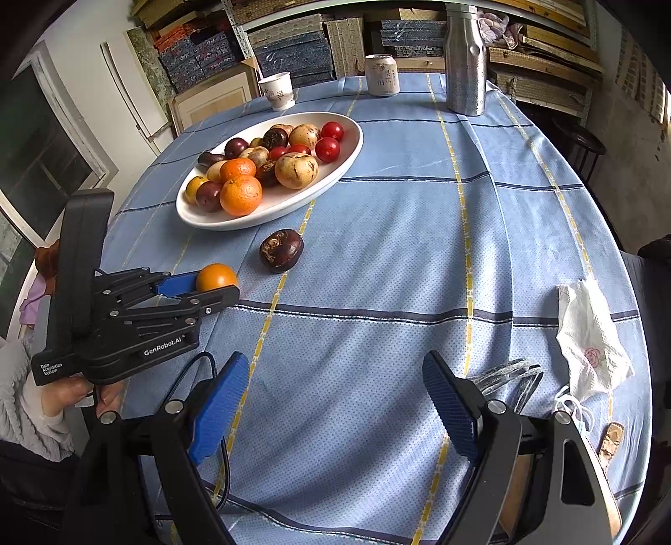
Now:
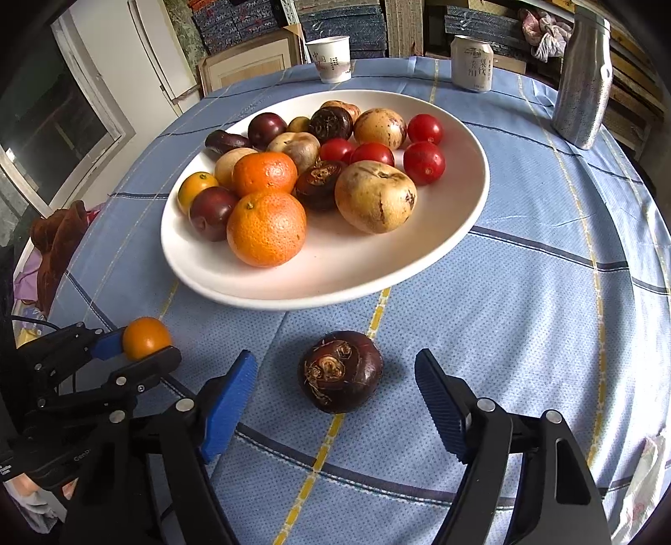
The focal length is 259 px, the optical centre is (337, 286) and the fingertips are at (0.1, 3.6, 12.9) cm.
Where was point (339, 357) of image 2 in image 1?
[278, 238]
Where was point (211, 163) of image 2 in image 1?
[202, 172]
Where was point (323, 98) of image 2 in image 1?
[272, 123]
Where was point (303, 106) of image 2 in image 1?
[259, 130]
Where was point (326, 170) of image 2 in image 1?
[271, 163]
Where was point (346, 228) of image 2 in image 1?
[284, 190]
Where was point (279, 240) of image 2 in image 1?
[247, 195]
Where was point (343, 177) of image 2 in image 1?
[277, 162]
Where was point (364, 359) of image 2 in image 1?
[290, 235]
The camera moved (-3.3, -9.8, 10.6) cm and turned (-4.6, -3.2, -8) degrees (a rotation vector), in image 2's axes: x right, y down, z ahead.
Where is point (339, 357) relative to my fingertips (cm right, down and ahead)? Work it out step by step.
Match in image 1: (278, 238)
Lens distortion: small
With the camera's turn undone = (278, 238) rotated by (4.6, 3.2, 8) degrees = (301, 210)
Parallax in y = 210 - 357 = -147 px
Pixels from centre = 210 - 286 = -76 px
Depth = (focal length * move down - pixels from centre * move ahead) / parallax = (259 * (-9.8) - (-76) * 10.6) / (-147) = (-2538.2 - (-805.6)) / (-147) = -1732.6 / (-147) = 11.8 cm
Right of the camera = (x - centre x) * depth / focal length = (339 - 337) * 11.8 / 259 = 0.1 cm
Down from the camera = (y - centre y) * depth / focal length = (357 - 286) * 11.8 / 259 = 3.2 cm
Offset = (right, down, depth) - fingertips = (0.1, 3.2, 11.8) - (0.1, 3.6, 12.9) = (0.0, -0.4, -1.1) cm
Would closing now pinch that exact spot? yes
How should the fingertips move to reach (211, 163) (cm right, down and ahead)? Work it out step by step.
Match in image 1: (202, 172)
Lens distortion: too large to triangulate
Depth by eye ~ 21.7 cm
Right of the camera ~ -12.7 cm
Down from the camera ~ -12.4 cm
Offset = (right, down, depth) - fingertips = (-12.7, -12.4, 21.7) - (0.1, 3.6, 12.9) = (-12.8, -16.0, 8.8) cm
Would closing now pinch that exact spot? no
